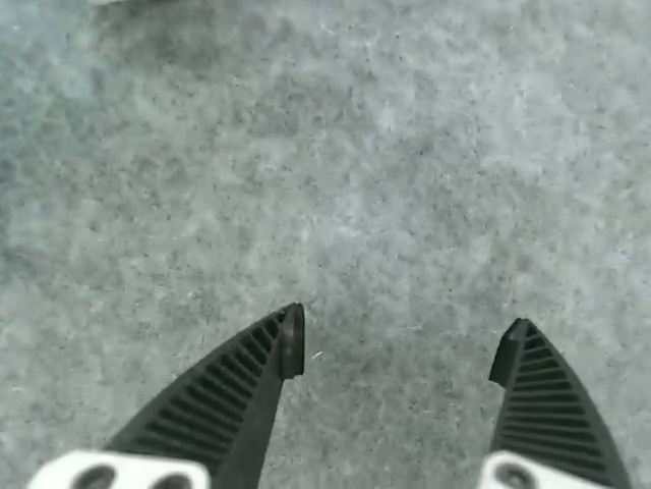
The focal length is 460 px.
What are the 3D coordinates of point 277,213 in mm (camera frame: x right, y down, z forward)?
(-15, -10, 164)

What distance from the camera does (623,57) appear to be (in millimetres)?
207

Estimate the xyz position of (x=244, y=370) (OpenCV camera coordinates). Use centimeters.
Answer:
(-1.7, 2.9, 10.3)

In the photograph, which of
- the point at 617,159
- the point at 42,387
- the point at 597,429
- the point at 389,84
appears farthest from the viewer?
the point at 617,159

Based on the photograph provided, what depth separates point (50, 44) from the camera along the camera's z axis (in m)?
0.154

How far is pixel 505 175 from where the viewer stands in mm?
186

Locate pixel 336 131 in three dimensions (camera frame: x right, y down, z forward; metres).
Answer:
(0.006, -0.041, 0.172)

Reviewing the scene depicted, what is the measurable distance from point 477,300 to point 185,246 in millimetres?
111

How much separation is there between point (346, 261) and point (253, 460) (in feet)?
0.281

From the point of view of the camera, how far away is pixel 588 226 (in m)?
0.193

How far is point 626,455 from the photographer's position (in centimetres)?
18.7

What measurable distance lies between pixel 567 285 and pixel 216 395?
0.153 m

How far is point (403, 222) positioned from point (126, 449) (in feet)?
0.405

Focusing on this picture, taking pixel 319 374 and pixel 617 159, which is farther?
pixel 617 159

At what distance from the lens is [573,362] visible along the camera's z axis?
0.609ft

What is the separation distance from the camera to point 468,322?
0.578 feet

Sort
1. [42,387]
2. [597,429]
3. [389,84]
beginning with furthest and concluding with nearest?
[389,84] → [42,387] → [597,429]

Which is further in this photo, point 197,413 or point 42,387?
point 42,387

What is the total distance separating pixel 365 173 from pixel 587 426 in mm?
111

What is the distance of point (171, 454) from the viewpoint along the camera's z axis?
0.259ft

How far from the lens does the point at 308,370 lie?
16.1 centimetres

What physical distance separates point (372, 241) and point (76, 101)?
0.112 meters

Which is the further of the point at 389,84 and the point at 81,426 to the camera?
the point at 389,84
